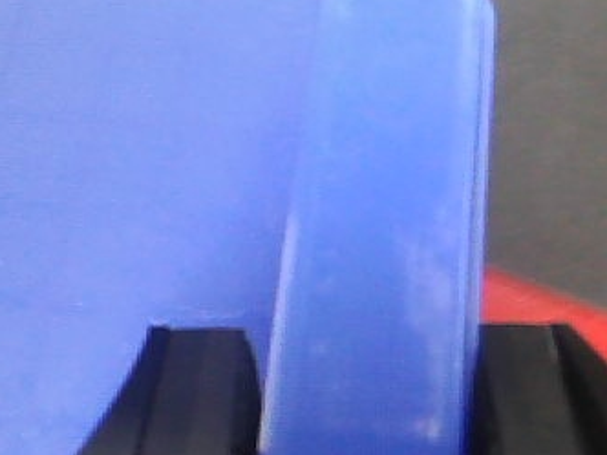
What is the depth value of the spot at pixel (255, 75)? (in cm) ~30.4 centimetres
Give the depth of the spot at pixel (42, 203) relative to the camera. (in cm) ~28.2 centimetres
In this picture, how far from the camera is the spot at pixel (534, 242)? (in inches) ~18.6 inches
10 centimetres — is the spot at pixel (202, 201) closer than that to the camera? No
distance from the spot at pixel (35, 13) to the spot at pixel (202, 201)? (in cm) ~8.2 centimetres
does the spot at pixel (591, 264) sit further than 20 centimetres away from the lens Yes
